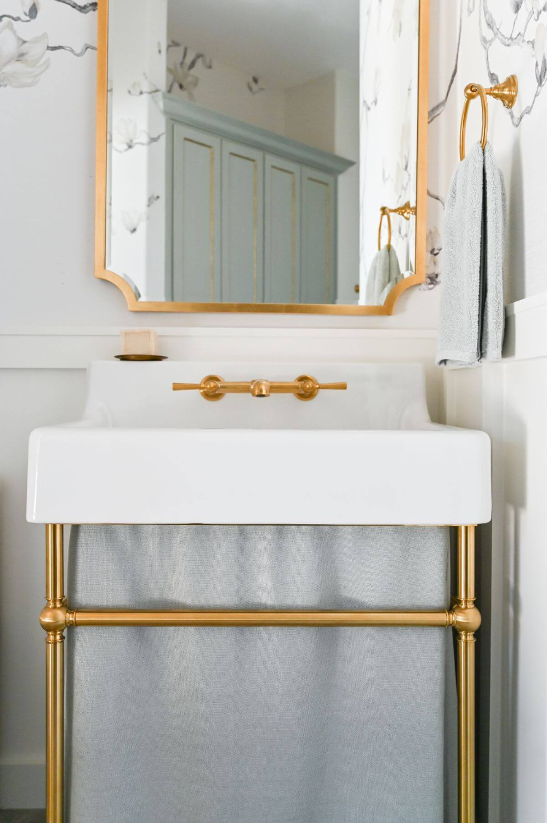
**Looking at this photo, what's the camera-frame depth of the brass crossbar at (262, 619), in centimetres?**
132.4 cm

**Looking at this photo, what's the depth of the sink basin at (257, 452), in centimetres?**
122.2 cm

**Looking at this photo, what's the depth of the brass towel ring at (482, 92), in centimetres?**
146.0 cm

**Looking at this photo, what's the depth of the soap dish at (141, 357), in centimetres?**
172.1 cm

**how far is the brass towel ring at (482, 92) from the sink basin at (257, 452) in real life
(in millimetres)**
799 mm

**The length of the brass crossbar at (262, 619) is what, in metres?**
0.642 m

